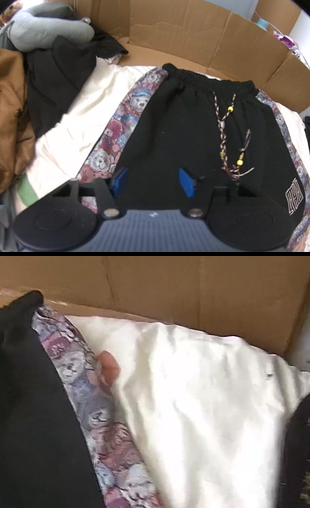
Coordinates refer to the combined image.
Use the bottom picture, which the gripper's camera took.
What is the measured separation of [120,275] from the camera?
0.395 meters

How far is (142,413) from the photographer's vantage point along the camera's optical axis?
327mm

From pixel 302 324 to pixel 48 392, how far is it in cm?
28.0

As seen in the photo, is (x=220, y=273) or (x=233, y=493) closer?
(x=233, y=493)

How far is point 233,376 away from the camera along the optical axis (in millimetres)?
335

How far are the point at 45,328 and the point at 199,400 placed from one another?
181mm

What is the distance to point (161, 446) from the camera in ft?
1.003

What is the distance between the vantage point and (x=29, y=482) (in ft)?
0.913

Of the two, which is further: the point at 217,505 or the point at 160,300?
the point at 160,300

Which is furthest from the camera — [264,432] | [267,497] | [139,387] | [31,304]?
[31,304]

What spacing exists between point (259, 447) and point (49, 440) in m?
0.194

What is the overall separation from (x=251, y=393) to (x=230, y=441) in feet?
0.179

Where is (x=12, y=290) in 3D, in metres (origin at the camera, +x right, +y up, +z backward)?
(-0.220, 0.156, -0.498)

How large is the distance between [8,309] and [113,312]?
13.7 centimetres

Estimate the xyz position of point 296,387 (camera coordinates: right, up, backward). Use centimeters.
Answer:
(15.2, -0.1, -34.3)

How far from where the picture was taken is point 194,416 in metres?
0.320

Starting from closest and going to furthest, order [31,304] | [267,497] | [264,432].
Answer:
[267,497], [264,432], [31,304]

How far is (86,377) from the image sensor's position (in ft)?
1.056

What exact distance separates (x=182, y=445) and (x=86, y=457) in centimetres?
8.8

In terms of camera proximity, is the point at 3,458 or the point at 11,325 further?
the point at 11,325

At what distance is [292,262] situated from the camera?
28.0cm

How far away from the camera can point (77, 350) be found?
336mm

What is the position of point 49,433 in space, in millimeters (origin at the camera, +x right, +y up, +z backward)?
(-99, -47, -306)
